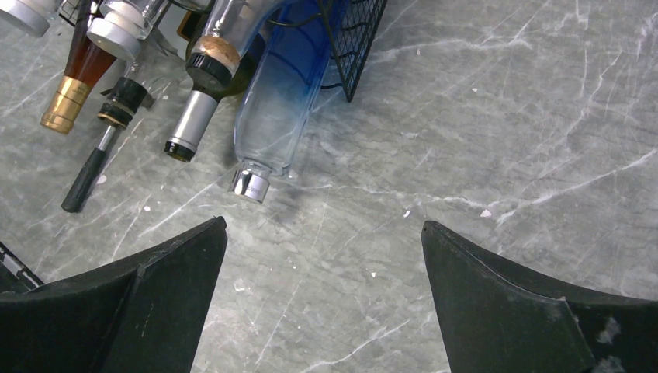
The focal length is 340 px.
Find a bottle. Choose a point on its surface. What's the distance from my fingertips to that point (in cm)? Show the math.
Where the fingertips would meet: pixel (322, 227), depth ≈ 14.9 cm
Bottle: pixel (282, 92), depth ≈ 32.0 cm
Ahead = object depth − fingertip depth = 32.0 − 14.9 = 17.1 cm
Right of the fingertips ≈ -4.5 cm
Down from the fingertips ≈ -10.6 cm
Straight-line distance = √(ahead² + right² + down²) = √(17.1² + (-4.5)² + (-10.6)²) = 20.6 cm
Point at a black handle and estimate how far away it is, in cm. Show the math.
Pixel: (78, 192)
Edge pixels: (69, 211), (100, 150)
Apparent size = √((100 − 69)² + (211 − 150)²) = 68 px
Actual size ≈ 7.9 cm
Distance from the camera = focal length × actual size / apparent size = 340 × 7.9 / 68 = 39.5 cm
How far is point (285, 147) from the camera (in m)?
0.301
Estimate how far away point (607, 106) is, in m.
0.332
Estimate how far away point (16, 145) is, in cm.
44.2
